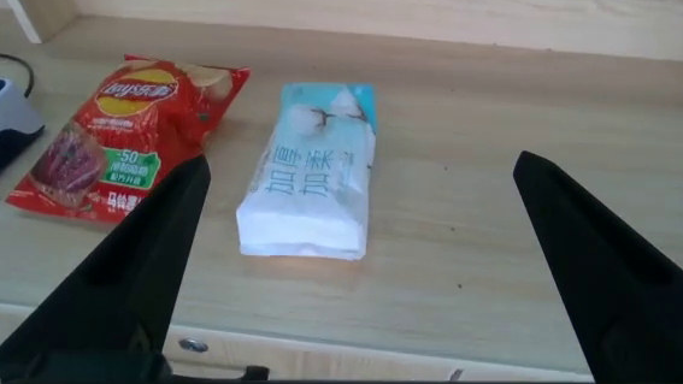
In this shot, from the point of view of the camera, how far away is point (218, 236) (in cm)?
37.1

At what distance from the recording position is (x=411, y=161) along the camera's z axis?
0.451m

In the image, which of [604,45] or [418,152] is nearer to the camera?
[418,152]

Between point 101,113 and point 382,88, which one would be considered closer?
point 101,113

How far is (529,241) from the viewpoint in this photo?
38.8cm

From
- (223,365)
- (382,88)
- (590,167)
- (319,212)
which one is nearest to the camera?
(319,212)

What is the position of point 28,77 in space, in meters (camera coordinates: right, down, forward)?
(-0.426, -0.156, 0.522)

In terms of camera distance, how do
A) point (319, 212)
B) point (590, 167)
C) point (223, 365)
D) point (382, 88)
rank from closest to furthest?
point (319, 212)
point (223, 365)
point (590, 167)
point (382, 88)

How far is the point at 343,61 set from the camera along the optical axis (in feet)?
1.907

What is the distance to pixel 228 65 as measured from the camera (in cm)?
56.6

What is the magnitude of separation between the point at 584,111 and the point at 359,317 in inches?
17.01

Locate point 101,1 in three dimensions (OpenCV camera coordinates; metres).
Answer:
(-0.402, -0.319, 0.642)

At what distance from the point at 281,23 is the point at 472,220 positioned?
45.0cm

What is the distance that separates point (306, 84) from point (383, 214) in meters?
0.172

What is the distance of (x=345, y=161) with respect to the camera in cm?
35.8

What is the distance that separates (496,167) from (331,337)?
271 mm

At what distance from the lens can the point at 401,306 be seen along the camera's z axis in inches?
13.24

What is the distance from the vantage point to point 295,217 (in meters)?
0.316

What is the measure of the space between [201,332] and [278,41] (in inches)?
18.03

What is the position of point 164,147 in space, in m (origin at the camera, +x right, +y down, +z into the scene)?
(-0.171, -0.043, 0.375)

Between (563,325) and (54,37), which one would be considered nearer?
(563,325)

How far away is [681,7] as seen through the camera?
22.41 inches

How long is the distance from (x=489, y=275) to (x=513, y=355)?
71mm
